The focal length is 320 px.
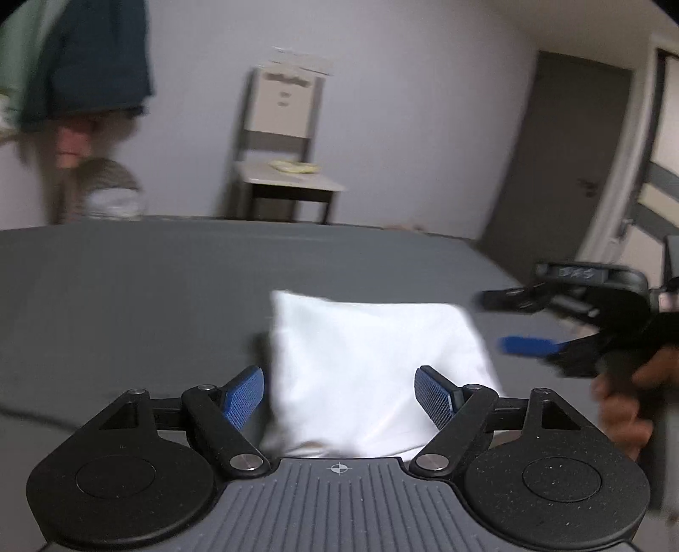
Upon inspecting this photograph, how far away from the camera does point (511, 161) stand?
6.870ft

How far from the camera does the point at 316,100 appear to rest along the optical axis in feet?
4.359

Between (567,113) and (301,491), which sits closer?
(301,491)

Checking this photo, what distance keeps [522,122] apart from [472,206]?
2.826ft

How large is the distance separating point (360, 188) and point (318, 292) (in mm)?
1569

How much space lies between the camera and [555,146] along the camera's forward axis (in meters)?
1.719

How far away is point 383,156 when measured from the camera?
1708mm

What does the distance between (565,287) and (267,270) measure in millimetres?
286

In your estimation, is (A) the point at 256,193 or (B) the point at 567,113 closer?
(A) the point at 256,193

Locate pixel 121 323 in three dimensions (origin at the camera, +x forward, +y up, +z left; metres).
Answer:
(0.211, -0.024, 0.176)

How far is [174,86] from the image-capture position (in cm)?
106.8

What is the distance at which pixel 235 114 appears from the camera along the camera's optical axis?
4.167 feet

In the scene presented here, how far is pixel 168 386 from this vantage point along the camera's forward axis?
179mm

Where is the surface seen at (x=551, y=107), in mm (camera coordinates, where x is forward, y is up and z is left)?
(1660, 1397, -1603)

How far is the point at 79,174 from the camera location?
3.232 feet

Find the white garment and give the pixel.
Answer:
[365,361]

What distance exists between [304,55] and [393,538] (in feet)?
5.551

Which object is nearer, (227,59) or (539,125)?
(227,59)
